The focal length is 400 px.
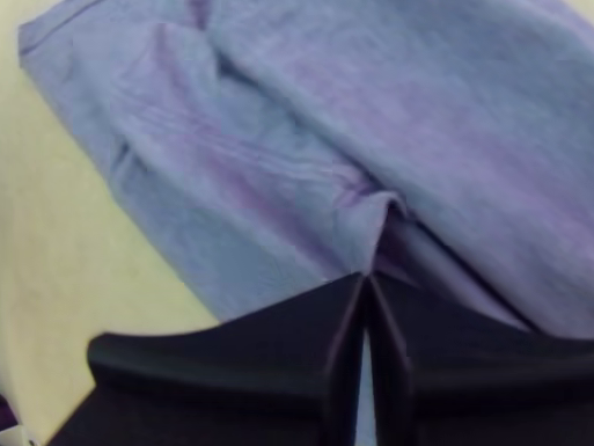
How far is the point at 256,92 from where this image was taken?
0.153 m

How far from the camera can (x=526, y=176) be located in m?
0.117

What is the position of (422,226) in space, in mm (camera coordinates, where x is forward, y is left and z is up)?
(127, -41, -2)

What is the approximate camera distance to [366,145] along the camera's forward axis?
0.428ft

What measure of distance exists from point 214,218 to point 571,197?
0.134 metres

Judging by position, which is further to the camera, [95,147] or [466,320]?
[95,147]

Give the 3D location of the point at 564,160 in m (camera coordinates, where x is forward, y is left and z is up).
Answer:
(0.112, -0.090, 0.020)

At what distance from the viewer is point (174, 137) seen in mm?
165

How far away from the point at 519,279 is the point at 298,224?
0.262 feet

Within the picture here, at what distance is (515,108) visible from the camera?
0.118 m

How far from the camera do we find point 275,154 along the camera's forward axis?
0.492 ft

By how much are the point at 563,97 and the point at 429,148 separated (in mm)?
52

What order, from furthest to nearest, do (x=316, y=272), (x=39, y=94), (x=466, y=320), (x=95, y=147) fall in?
(x=39, y=94)
(x=95, y=147)
(x=316, y=272)
(x=466, y=320)

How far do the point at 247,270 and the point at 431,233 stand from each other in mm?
73

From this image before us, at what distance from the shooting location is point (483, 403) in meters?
0.037

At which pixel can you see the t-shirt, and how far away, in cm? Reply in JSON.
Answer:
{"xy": [510, 132], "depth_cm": 11.9}

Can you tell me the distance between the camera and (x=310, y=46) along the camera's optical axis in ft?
0.464
